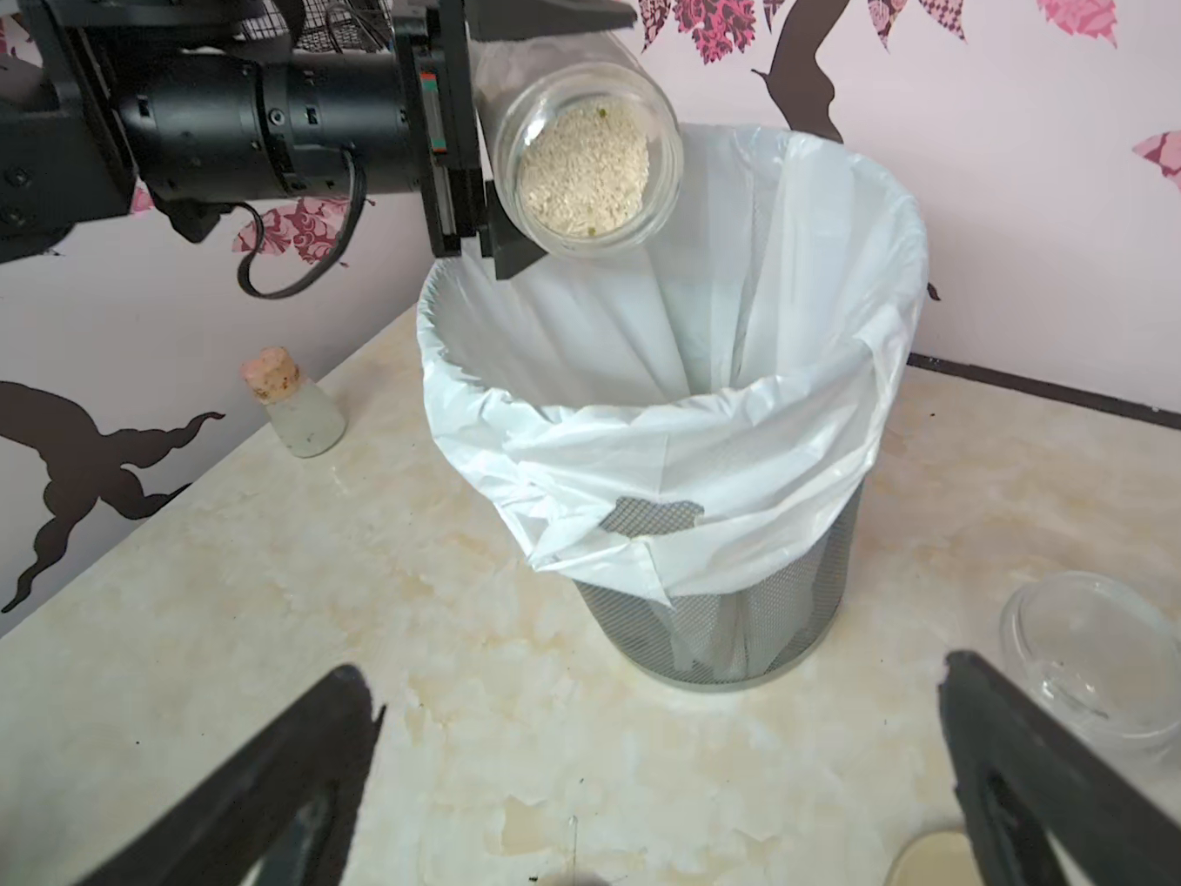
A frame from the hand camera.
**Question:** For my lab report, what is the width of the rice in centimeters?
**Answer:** 5.5 centimetres

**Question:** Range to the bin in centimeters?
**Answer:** 35.2 centimetres

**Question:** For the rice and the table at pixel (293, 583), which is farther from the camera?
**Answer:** the table

